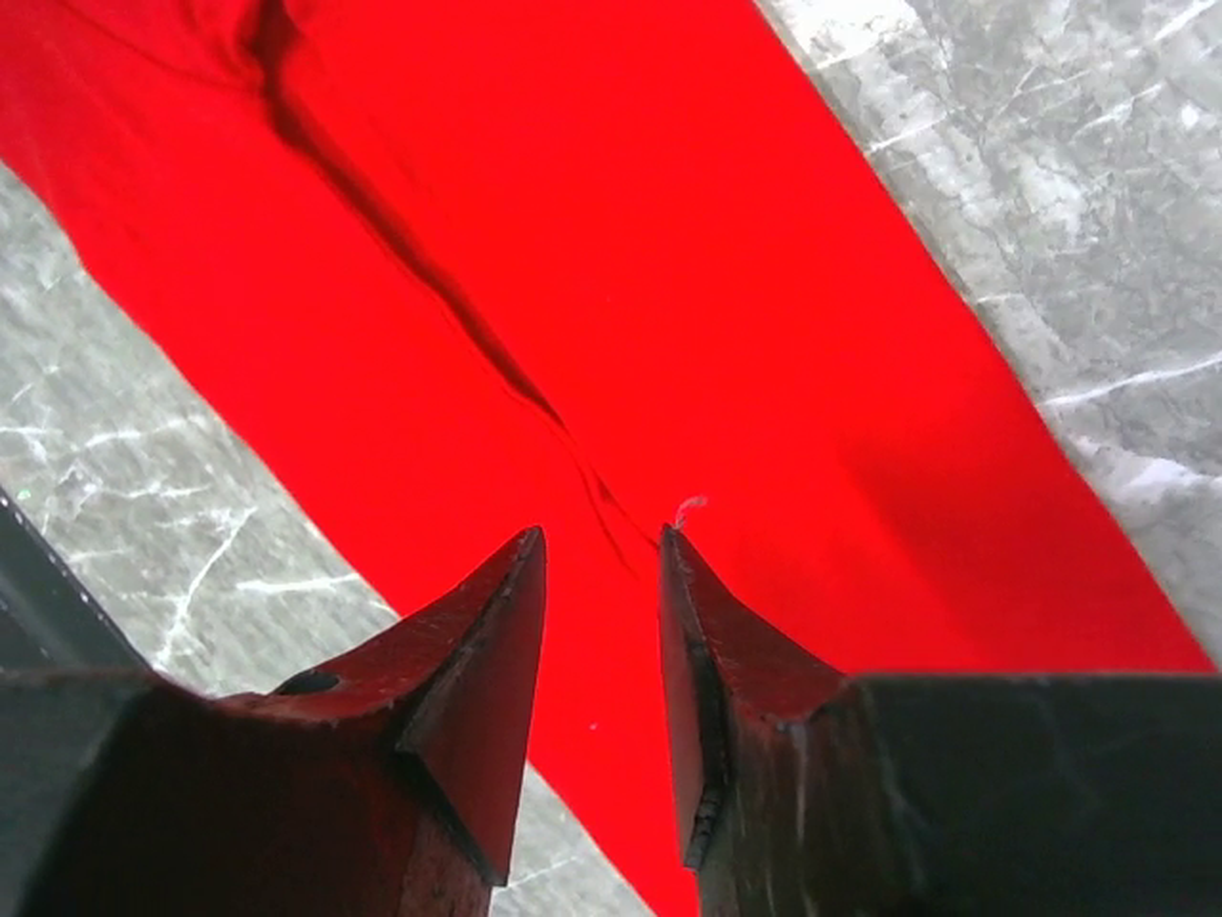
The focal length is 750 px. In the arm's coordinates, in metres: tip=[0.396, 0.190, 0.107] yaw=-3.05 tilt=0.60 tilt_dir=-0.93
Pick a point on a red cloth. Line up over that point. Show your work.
Red cloth: pixel (503, 268)
Where the gripper would land: (710, 418)
Offset right in the picture: about -0.066 m
Offset up in the picture: about 0.041 m
Picture right, in the arm's axes = (cos(yaw), sin(yaw)) = (cos(-3.05), sin(-3.05)) = (-0.996, -0.091)
Picture up, in the arm's axes = (-sin(yaw), cos(yaw)) = (0.091, -0.996)
Move = offset right * picture right + offset up * picture up = -0.066 * (-0.996, -0.091) + 0.041 * (0.091, -0.996) = (0.069, -0.035) m
Target = tip + move = (0.396, 0.190) + (0.069, -0.035) = (0.465, 0.155) m
Distance to move = sqrt(0.069^2 + (-0.035)^2) = 0.077 m
Lined up to begin with (within 0.02 m)? 0.077 >= 0.02, so no
